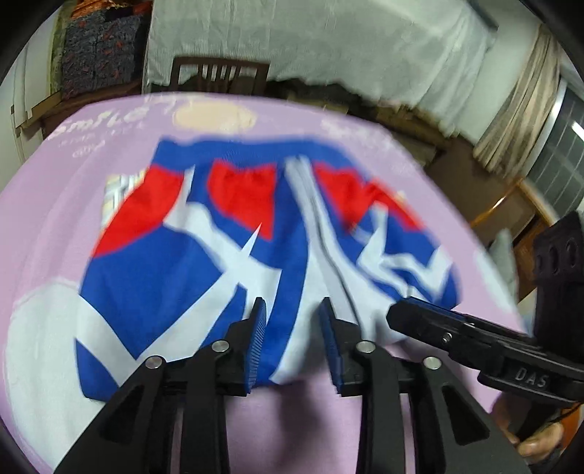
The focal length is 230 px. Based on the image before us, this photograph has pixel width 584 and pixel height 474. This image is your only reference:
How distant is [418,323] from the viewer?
0.359 feet

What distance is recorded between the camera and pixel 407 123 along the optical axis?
1.039 metres

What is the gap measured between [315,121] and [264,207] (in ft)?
1.293

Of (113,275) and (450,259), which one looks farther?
(450,259)

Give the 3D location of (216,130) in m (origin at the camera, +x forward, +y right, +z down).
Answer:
(0.311, -0.123, -0.188)

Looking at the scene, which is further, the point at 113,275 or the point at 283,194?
the point at 283,194

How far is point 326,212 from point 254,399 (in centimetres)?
14.0

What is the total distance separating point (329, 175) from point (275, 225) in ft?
0.271

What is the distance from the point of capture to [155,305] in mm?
106

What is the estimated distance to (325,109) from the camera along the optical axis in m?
1.017

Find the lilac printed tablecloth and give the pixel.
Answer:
[54, 204]

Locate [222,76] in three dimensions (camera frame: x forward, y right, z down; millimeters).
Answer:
(667, -280, -679)

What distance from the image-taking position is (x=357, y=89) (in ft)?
2.955

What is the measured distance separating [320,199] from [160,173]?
0.441 ft

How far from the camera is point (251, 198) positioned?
16.5cm

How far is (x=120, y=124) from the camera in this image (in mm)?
259

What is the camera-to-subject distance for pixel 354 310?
13.6 centimetres

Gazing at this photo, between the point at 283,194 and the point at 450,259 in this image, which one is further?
the point at 450,259
